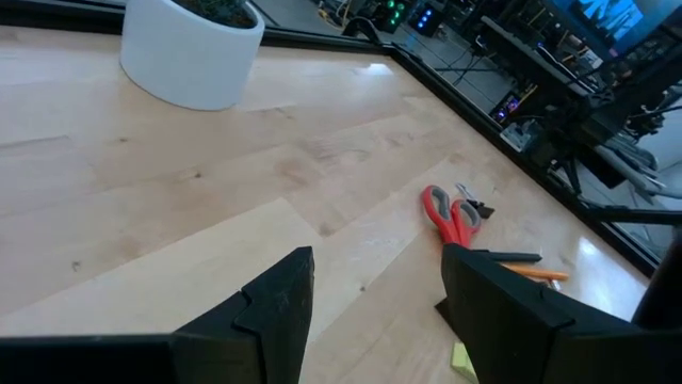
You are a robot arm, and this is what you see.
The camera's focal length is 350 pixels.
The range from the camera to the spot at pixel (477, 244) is 36.7 centimeters.
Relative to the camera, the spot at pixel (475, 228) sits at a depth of 36.1 centimeters.
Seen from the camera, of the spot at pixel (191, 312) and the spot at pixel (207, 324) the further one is the spot at pixel (191, 312).
